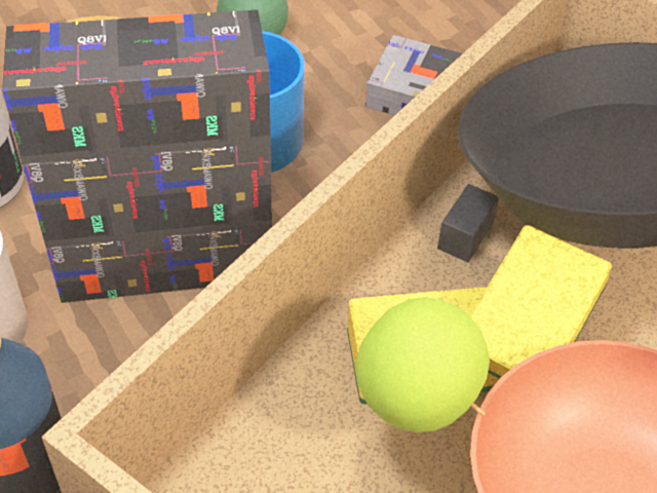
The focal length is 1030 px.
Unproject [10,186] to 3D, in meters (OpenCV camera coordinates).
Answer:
(-0.254, -0.048, 0.834)

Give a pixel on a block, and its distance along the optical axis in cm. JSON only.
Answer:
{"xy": [467, 223], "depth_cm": 79.7}

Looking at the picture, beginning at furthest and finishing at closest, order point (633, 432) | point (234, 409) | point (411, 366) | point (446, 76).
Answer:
1. point (446, 76)
2. point (234, 409)
3. point (633, 432)
4. point (411, 366)

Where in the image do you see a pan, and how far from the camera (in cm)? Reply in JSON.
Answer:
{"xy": [635, 148], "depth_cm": 78.0}

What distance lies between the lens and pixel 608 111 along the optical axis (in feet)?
2.718

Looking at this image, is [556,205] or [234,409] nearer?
[556,205]

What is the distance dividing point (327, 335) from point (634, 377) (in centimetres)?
22.5

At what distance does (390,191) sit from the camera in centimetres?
78.3

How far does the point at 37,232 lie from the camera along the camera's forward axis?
0.826 meters

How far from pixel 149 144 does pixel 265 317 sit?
5.56 inches

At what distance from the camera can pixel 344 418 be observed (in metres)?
0.723

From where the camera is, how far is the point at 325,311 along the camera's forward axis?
78.1 cm

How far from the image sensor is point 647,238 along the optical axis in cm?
67.7

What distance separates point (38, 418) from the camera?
0.592 m

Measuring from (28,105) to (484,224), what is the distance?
14.06 inches

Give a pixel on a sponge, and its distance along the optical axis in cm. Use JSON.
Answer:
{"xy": [538, 298], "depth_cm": 69.3}

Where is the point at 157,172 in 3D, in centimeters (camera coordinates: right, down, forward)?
(-11.4, -5.0, 69.2)

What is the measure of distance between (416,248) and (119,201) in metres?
0.244

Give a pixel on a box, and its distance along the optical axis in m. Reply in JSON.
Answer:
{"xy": [143, 147], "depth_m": 0.673}

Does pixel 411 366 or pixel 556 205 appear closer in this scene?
pixel 411 366

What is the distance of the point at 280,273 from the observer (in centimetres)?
69.4
